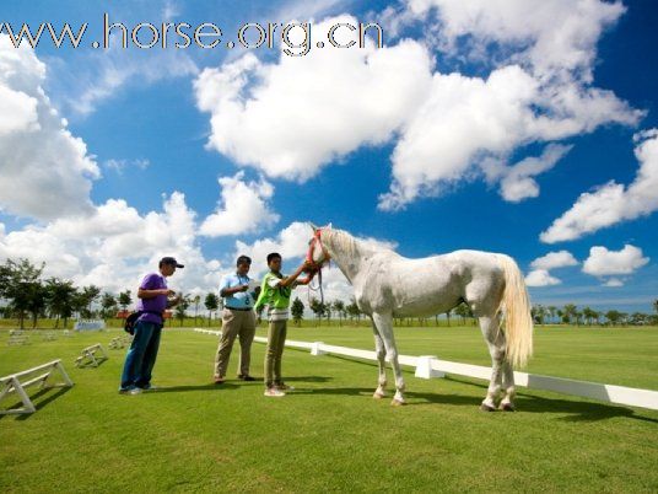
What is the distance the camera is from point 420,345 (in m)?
19.4

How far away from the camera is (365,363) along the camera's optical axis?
10922mm

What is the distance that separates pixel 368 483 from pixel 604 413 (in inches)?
160

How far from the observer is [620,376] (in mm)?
8344

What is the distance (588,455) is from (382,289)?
3178 millimetres

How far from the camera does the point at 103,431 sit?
13.5 feet

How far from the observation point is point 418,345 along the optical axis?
63.8 feet

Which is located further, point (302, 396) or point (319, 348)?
point (319, 348)

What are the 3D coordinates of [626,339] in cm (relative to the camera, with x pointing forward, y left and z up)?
(2781, -2275, -714)

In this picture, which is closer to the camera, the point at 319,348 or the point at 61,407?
the point at 61,407

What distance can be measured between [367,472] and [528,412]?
3.15m

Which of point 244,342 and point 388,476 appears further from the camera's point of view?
point 244,342

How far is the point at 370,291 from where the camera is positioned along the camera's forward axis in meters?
5.94

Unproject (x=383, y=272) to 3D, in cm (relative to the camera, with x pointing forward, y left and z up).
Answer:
(594, -89, -42)

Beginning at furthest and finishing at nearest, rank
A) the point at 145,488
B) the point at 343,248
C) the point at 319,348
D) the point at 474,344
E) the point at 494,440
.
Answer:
the point at 474,344 → the point at 319,348 → the point at 343,248 → the point at 494,440 → the point at 145,488

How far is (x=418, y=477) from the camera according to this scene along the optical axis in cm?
289

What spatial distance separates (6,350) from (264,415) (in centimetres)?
1741

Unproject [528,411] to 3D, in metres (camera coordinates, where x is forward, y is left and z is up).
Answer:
(5.07, -2.78, -2.29)

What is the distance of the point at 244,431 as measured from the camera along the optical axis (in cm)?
407

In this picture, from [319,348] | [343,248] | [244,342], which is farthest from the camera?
[319,348]

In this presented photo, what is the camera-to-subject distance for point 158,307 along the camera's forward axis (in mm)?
6696

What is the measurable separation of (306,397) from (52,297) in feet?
235

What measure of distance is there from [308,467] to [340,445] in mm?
612
